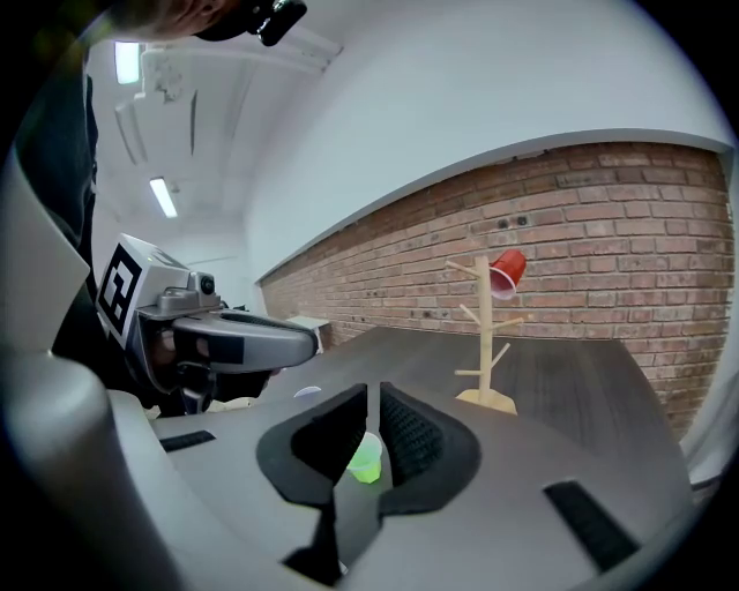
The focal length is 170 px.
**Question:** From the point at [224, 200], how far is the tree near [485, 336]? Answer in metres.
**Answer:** 4.420 metres.

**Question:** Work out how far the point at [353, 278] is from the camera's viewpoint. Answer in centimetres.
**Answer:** 121.2 centimetres.

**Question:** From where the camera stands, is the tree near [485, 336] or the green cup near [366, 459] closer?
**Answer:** The green cup.

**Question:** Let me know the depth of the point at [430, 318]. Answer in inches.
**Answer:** 33.9 inches.

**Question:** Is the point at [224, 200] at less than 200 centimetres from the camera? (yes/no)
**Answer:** No.

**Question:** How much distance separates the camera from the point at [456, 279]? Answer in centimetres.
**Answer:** 72.6 centimetres.

